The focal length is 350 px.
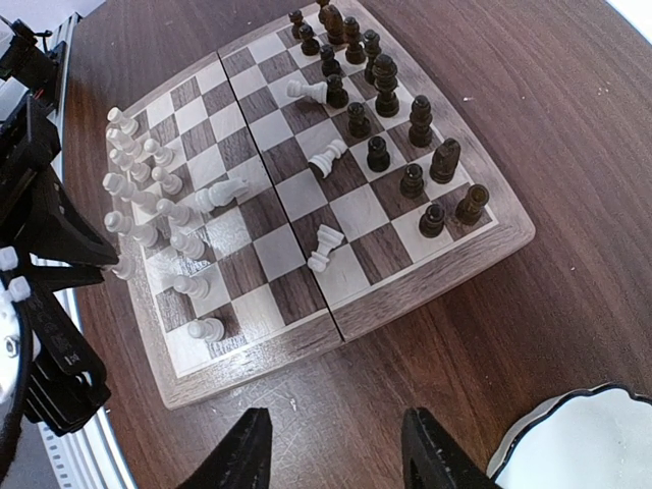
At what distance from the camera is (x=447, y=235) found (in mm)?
208

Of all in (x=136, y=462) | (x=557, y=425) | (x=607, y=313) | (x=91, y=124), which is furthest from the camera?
(x=91, y=124)

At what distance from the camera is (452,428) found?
199 mm

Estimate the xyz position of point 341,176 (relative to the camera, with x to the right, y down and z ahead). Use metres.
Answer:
(0.007, -0.044, 0.230)

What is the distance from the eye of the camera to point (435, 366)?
0.696ft

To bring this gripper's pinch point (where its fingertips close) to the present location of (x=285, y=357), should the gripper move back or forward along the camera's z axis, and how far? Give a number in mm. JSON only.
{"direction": "forward", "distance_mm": 115}

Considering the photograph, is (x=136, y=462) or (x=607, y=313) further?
(x=136, y=462)

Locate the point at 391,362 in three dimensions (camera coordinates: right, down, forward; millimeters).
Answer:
(40, 80, 219)

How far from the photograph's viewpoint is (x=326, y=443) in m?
0.211

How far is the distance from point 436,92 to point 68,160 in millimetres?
417

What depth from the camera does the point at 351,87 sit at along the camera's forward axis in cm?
24.9

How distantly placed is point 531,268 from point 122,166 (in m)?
0.320

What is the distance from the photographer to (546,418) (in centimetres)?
15.2

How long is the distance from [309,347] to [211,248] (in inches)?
3.87

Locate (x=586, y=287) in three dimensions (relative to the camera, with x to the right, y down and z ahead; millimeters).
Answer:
(186, 33, 203)

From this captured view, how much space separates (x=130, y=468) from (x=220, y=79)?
1.184 feet

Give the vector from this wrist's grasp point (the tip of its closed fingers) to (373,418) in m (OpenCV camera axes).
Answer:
(0.027, 0.064, 0.119)

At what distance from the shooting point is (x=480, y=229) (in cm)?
20.5

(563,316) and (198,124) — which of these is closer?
(563,316)

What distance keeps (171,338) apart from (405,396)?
16.8 cm

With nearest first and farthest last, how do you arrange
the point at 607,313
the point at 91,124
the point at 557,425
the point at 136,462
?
the point at 557,425 → the point at 607,313 → the point at 136,462 → the point at 91,124

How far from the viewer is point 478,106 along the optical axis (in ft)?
0.830

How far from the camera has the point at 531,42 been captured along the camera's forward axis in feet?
0.856

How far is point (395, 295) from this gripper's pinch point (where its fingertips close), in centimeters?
12.0

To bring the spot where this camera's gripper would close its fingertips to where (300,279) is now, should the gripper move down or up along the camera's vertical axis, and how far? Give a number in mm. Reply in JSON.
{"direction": "up", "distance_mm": 31}

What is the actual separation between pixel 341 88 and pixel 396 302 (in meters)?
0.151

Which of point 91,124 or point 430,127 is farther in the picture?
point 91,124
